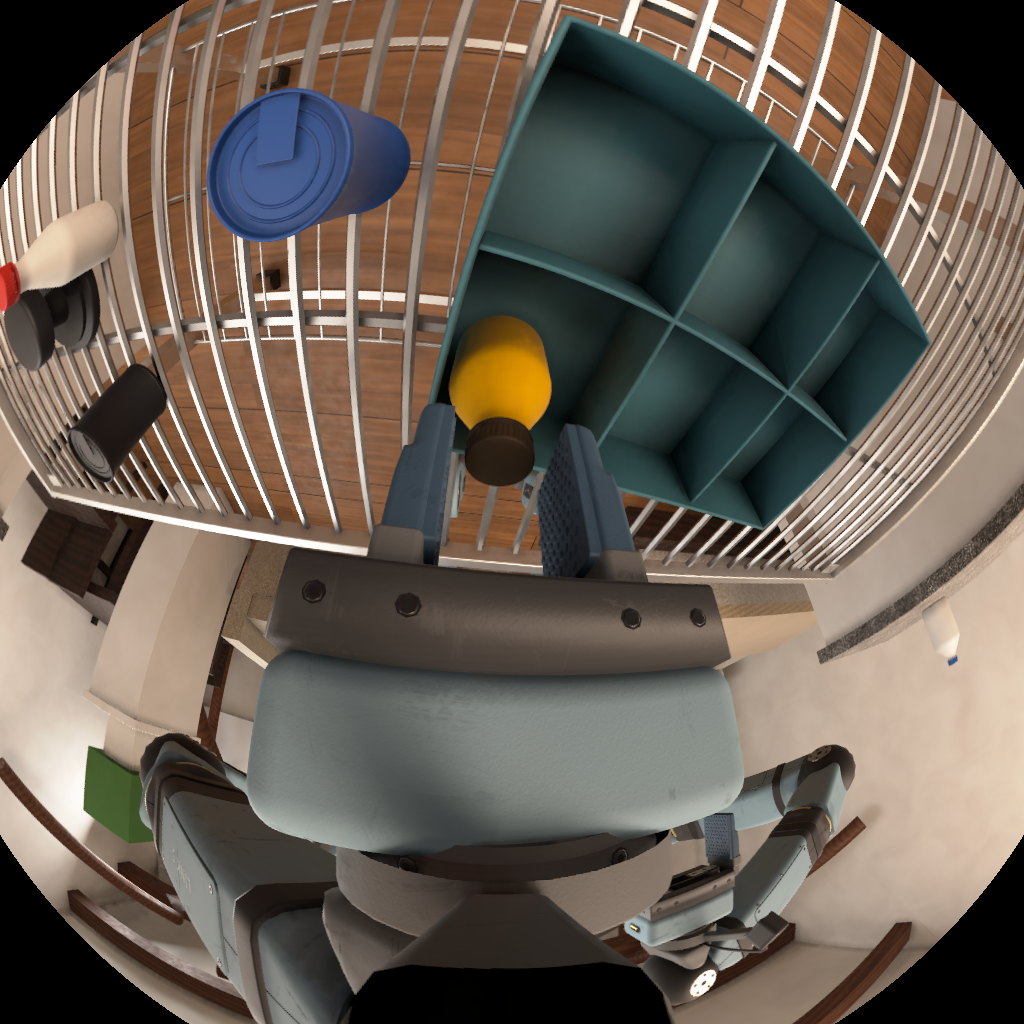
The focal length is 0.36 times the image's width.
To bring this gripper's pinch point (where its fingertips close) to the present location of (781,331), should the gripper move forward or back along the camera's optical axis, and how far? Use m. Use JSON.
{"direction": "forward", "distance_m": 0.021}

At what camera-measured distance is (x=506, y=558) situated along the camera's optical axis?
13.83 inches

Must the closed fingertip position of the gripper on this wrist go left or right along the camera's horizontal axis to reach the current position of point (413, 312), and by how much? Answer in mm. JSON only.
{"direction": "left", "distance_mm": 49}

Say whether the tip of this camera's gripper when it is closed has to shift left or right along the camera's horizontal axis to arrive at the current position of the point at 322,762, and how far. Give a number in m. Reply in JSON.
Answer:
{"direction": "left", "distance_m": 0.024}

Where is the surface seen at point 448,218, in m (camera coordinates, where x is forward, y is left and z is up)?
(0.718, 0.164, 0.756)

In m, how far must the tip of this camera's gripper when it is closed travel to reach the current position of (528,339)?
0.068

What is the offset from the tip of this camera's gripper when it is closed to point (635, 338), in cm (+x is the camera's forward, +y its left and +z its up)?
(2.7, -6.4, 6.4)

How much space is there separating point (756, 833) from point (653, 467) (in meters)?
3.625

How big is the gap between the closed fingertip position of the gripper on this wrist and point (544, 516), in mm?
27

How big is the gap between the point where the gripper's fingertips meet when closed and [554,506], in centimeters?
2.8

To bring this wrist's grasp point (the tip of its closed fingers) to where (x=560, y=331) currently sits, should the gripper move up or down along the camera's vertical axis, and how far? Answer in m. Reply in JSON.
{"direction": "up", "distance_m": 0.077}

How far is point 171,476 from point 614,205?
7.406 ft

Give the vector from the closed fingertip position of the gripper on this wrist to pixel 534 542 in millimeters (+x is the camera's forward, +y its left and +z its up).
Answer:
(1714, -118, -175)

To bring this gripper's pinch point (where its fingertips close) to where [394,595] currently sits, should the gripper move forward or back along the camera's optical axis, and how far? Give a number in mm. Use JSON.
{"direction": "back", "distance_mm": 68}

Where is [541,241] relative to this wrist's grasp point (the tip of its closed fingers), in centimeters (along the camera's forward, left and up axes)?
(1.1, -1.8, 10.9)

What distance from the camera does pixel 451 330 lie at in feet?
0.429

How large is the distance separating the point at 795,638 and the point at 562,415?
3002 millimetres

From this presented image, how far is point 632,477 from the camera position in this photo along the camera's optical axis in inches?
8.46

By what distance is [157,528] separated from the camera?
1206mm

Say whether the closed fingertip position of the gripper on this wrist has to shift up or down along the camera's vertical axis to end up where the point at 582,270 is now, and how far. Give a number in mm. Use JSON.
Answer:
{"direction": "up", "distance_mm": 80}
